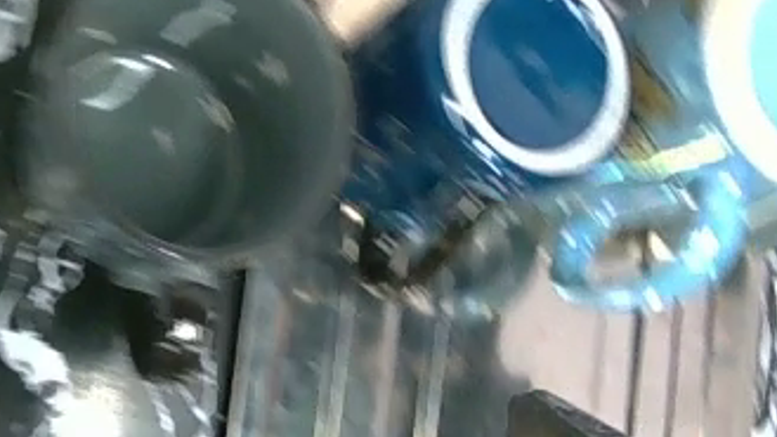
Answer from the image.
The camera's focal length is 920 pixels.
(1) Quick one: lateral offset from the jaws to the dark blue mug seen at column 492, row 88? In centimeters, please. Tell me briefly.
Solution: 7.3cm right, roughly.
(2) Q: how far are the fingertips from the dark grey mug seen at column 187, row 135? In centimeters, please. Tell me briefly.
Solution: Distance is 20.8cm.
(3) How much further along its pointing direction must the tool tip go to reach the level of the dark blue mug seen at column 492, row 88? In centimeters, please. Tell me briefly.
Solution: 15.7cm forward.
